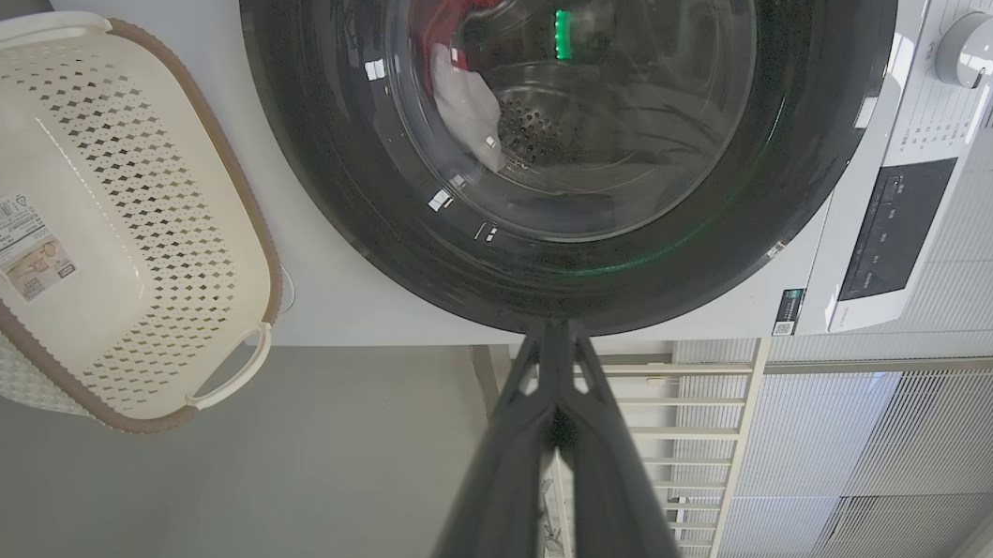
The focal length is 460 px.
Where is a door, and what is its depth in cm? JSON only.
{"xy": [331, 167], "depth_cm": 37.8}
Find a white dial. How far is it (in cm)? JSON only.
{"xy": [971, 45], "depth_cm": 32.2}
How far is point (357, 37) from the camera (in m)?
0.344
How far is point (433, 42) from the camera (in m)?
0.423
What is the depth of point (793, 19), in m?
0.313
